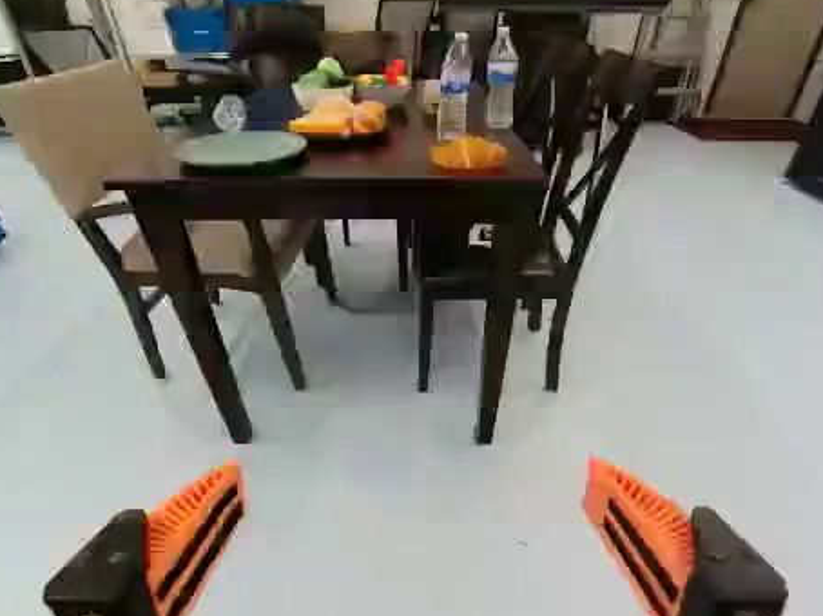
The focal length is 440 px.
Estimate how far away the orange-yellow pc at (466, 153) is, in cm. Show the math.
Actual size ~ 13.7 cm
Opposite edges: (430, 153), (506, 153)
Size in pixels = 506 - 430 = 76 px
Distance = focal length * actual size / size in pixels = 440 * 13.7 / 76 = 79.3 cm
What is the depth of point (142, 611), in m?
0.114
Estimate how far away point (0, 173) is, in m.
3.184
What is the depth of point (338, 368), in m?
1.430
